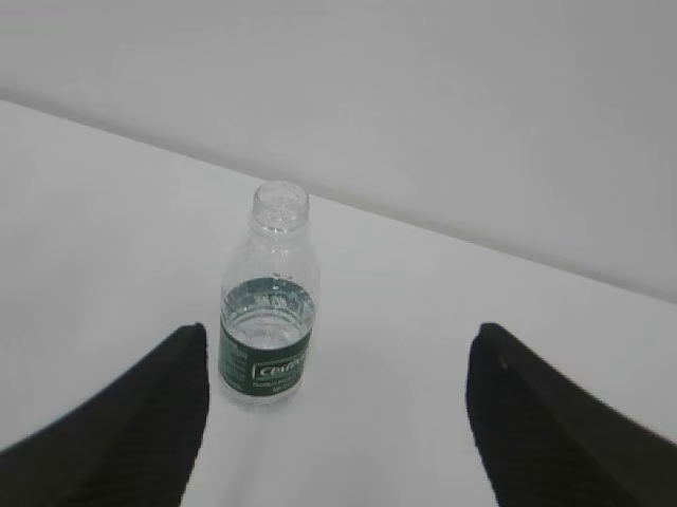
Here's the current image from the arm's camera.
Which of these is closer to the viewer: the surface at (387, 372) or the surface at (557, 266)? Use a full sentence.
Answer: Comparing the surface at (387, 372) with the surface at (557, 266), the nearer to the camera is the surface at (387, 372).
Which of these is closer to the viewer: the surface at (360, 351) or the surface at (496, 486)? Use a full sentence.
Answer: Comparing the surface at (360, 351) with the surface at (496, 486), the nearer to the camera is the surface at (496, 486).
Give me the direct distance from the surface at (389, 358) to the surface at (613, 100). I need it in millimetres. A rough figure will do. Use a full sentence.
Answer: The surface at (389, 358) and the surface at (613, 100) sit about 289 millimetres from each other.
